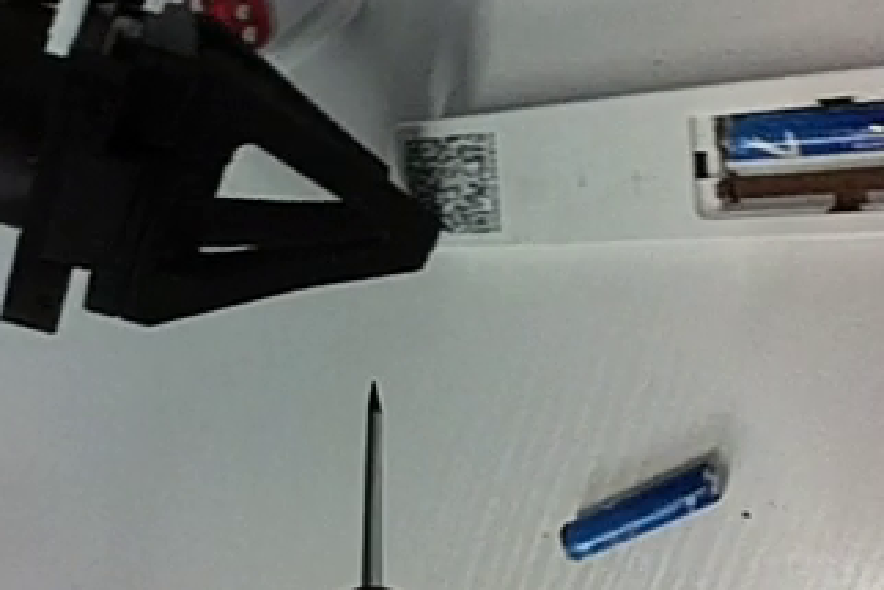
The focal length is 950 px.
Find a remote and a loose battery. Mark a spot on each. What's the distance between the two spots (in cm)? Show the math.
Remote: at (665, 171), depth ≈ 20.9 cm
Loose battery: at (643, 509), depth ≈ 21.4 cm
Difference in the image plane ≈ 8.1 cm
Depth difference = 21.4 − 20.9 = 0.5 cm
Distance = √(difference in the image plane² + depth difference²) = √(8.1² + 0.5²) = 8.1 cm
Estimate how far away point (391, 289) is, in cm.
28.2
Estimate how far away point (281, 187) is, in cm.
31.7
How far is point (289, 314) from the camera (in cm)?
30.8
